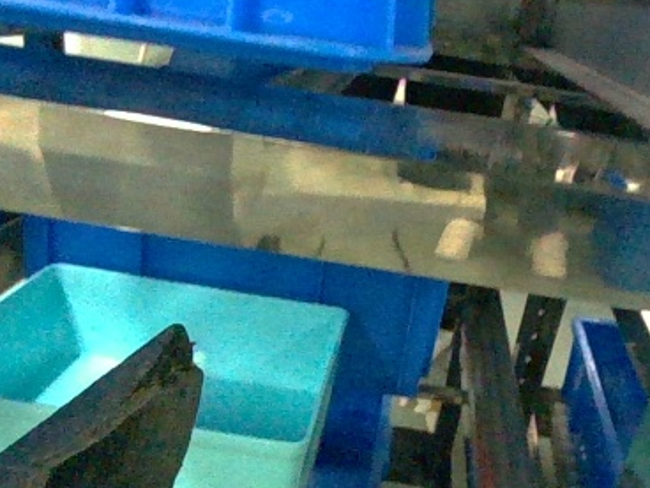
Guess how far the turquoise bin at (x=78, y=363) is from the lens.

roughly 31.3 inches

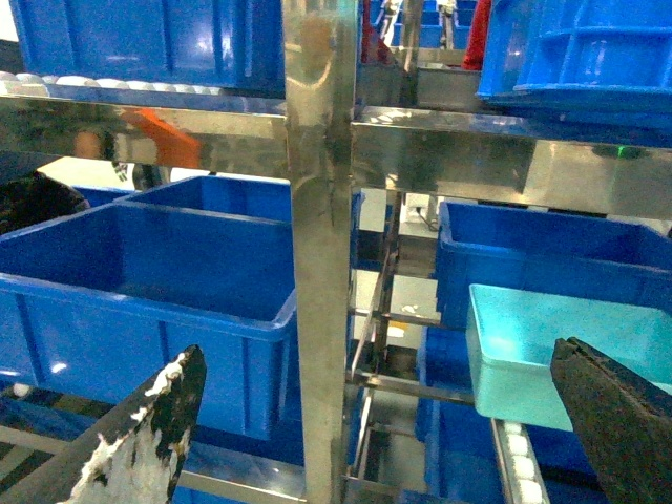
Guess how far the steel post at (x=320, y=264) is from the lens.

roughly 11.3 inches

